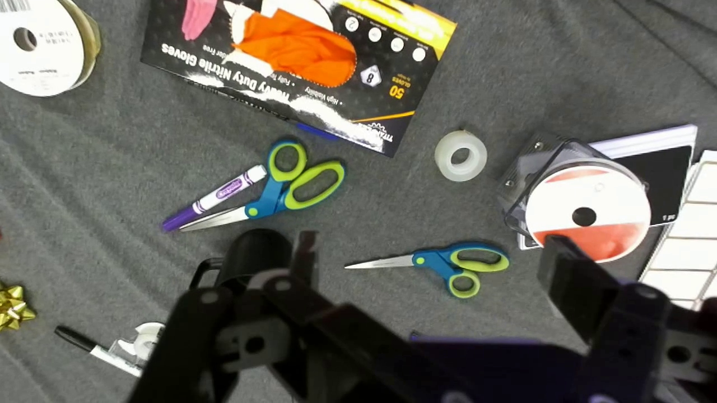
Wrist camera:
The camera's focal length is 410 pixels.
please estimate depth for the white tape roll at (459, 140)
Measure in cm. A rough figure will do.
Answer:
45
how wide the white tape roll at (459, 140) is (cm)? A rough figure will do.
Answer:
5
